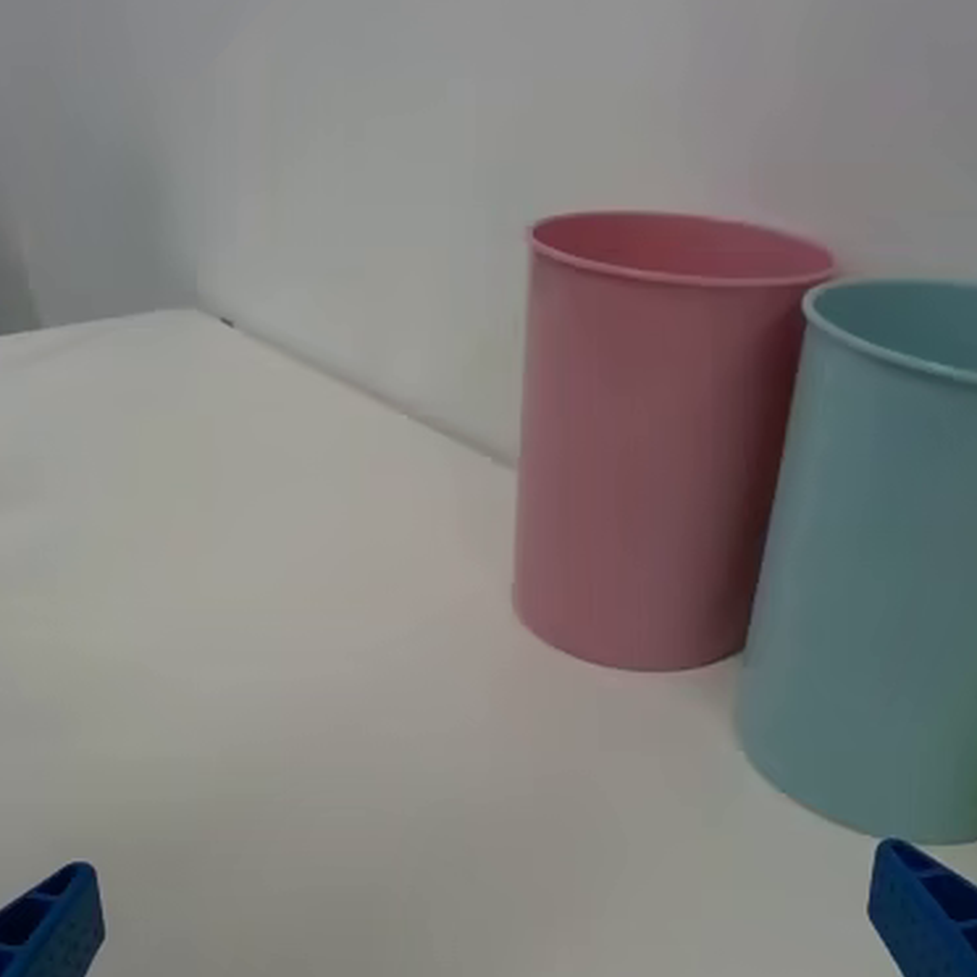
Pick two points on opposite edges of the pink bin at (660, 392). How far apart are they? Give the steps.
Physical size ≈ 26.6 cm
Opposite edges: (661, 667), (684, 216)
Size in the image = √((684 - 661)² + (667 - 216)²) = 452 px
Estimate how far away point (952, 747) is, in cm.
44.8
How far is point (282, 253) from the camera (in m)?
0.966
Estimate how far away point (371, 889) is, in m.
0.435
